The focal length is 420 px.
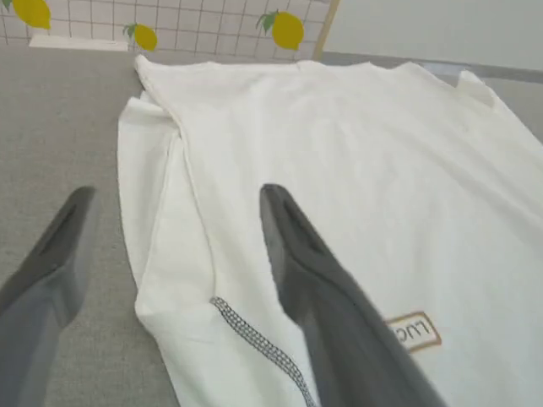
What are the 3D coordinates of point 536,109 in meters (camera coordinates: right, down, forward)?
(0.313, -0.116, 0.573)

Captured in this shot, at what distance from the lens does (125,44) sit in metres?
0.921

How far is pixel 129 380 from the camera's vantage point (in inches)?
8.39

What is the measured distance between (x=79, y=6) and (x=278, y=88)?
2.167 feet

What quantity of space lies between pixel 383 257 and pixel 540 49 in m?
1.461

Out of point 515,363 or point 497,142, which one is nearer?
point 515,363

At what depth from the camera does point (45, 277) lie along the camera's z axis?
0.078m

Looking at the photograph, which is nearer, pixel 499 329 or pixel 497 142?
pixel 499 329

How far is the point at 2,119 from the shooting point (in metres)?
0.312

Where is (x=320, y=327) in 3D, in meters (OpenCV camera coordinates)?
(0.009, 0.023, 0.083)

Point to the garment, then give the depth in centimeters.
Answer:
(386, 177), 37.6 centimeters

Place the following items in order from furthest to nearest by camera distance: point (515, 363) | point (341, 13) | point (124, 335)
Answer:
point (341, 13)
point (515, 363)
point (124, 335)

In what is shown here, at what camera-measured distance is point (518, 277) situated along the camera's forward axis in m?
0.339

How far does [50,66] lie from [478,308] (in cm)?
42.4

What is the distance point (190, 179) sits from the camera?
313mm

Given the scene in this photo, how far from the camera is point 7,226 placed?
24.5cm

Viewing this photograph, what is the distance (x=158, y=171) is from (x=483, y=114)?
36.8 cm

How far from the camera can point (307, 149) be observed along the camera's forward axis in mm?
375
